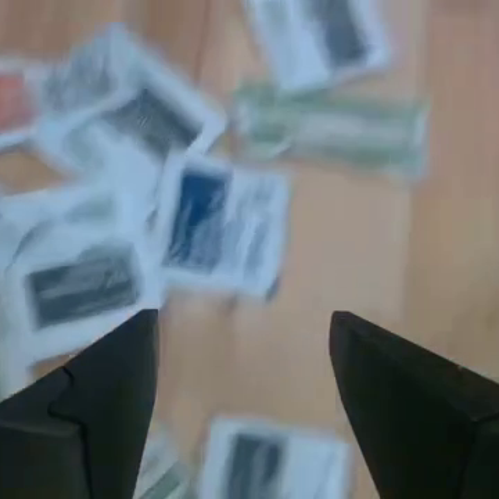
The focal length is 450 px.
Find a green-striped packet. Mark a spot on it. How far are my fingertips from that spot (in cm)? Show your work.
Where the fingertips would meet: at (249, 330), depth ≈ 10.9 cm
Green-striped packet: at (363, 132), depth ≈ 19.0 cm
Forward = object depth - fingertip depth = 19.0 - 10.9 = 8.1 cm
Right of the fingertips ≈ 5.6 cm
Down from the fingertips ≈ -7.0 cm
Straight-line distance = √(forward² + right² + down²) = √(8.1² + 5.6² + (-7.0)²) = 12.1 cm
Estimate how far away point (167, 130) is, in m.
0.17
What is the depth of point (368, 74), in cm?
19.2
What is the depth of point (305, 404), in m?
0.17
